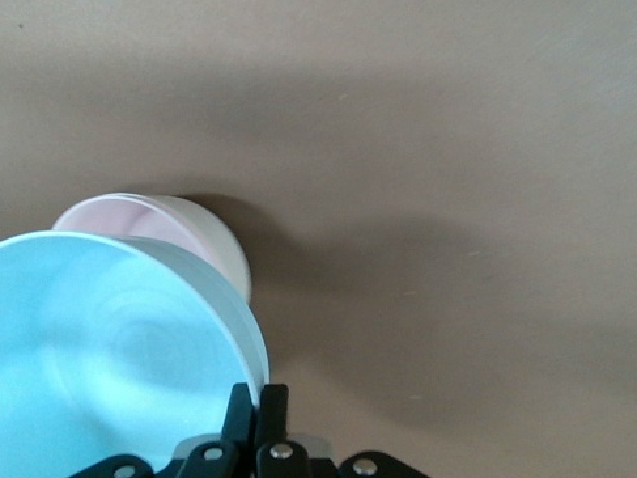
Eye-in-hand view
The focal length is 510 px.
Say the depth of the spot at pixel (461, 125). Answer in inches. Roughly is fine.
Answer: 10
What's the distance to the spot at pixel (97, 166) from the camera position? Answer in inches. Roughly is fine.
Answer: 12
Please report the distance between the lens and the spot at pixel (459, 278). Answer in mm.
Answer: 266
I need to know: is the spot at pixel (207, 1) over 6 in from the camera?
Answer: yes
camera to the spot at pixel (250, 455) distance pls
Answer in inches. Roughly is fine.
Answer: 5
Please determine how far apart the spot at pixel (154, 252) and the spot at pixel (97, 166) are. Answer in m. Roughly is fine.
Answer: 0.18
